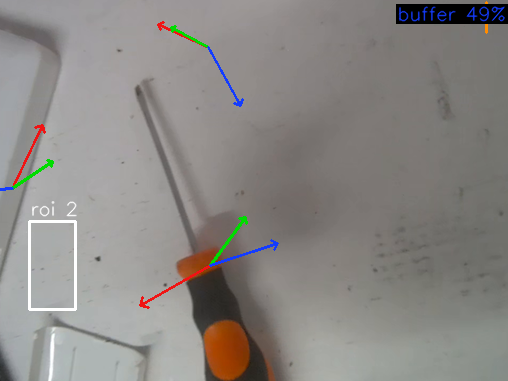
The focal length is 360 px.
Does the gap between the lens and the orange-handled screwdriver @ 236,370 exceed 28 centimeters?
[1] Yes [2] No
[2] No
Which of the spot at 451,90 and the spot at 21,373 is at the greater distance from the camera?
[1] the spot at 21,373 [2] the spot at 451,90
[1] the spot at 21,373
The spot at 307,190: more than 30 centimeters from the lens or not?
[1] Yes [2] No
[2] No
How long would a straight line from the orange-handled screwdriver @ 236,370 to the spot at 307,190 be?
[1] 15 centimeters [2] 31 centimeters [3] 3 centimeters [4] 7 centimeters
[4] 7 centimeters
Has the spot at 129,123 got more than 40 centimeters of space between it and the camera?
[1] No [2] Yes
[1] No
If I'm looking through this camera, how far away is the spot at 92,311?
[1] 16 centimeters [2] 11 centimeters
[1] 16 centimeters
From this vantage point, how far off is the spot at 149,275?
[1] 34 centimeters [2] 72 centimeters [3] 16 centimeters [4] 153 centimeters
[3] 16 centimeters
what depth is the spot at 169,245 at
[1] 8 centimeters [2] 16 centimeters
[2] 16 centimeters
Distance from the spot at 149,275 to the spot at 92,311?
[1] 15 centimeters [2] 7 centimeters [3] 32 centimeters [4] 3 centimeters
[4] 3 centimeters
